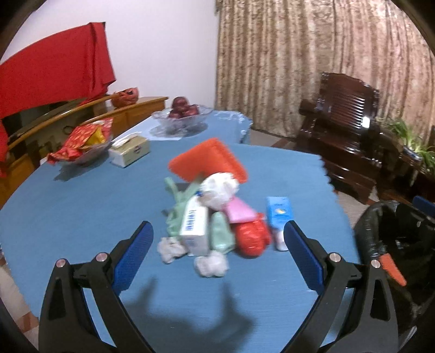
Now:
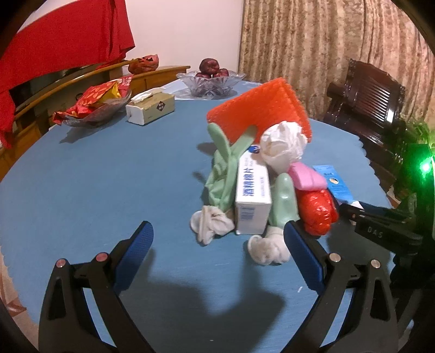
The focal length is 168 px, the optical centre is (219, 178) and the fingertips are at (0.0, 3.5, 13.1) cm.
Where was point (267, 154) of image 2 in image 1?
[205, 198]
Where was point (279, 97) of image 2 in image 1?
[214, 153]
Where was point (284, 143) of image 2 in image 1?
[213, 191]
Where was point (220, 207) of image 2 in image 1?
[175, 238]
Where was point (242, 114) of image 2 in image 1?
[190, 166]
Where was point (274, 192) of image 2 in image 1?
[211, 226]
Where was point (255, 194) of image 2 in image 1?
[194, 229]
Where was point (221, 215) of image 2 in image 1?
[176, 243]
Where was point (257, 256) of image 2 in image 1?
[200, 270]
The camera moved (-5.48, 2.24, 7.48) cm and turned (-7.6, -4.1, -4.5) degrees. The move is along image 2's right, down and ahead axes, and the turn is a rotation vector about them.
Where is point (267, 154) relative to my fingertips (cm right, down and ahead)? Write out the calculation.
Same point in image 1: (205, 198)
Lens distortion: small
Without the rotation = (205, 198) rotated by (7.6, 4.1, 4.5) degrees = (216, 175)
Shift in x = 216 − 267 = -51 px
Pixels from centre = 216 − 219 = -3 px
Depth = (focal length × move right − pixels from centre × move ahead) ÷ shift = (168 × (-5.48) − (-3) × 7.48) ÷ (-51) = (-920.64 − (-22.44)) ÷ (-51) = -898.2 ÷ (-51) = 17.6 cm
Right of the camera ≈ 5.2 cm
Down from the camera ≈ -2.6 cm
Offset = (right, down, depth) − fingertips = (5.2, -2.6, 17.6) − (0.0, 3.5, 13.1) = (5.2, -6.1, 4.5) cm
Would the fingertips close on that exact spot? no
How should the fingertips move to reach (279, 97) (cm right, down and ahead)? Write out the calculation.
Same point in image 1: (214, 153)
Lens distortion: too large to triangulate
Estimated depth ≈ 15.9 cm
Right of the camera ≈ 6.6 cm
Down from the camera ≈ -8.8 cm
Offset = (right, down, depth) − fingertips = (6.6, -8.8, 15.9) − (0.0, 3.5, 13.1) = (6.6, -12.3, 2.8) cm
Would the fingertips close on that exact spot? no
